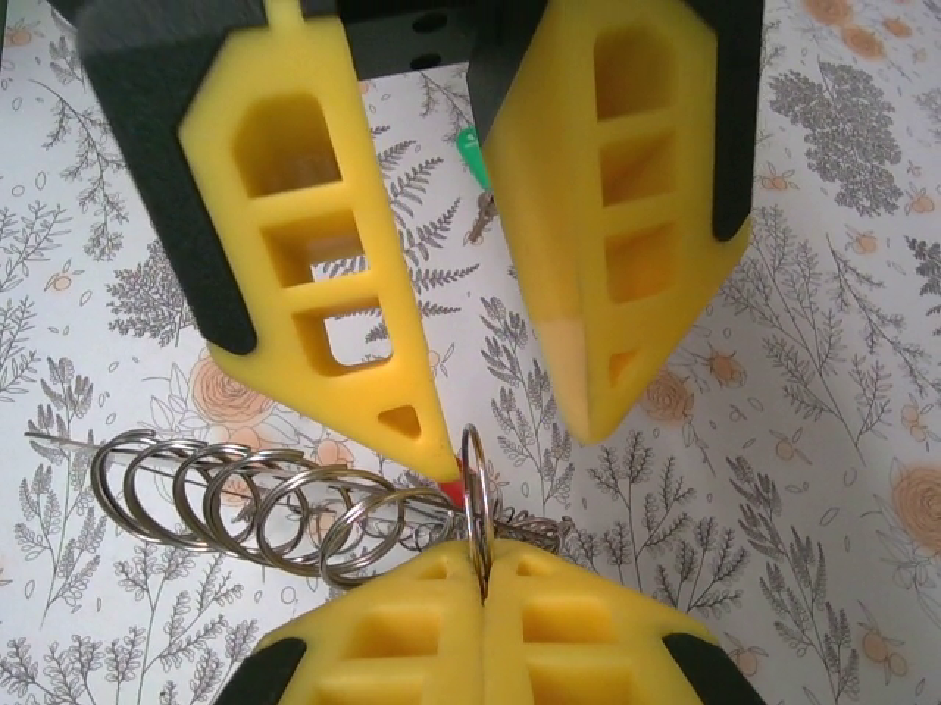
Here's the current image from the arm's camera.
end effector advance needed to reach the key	0.244 metres
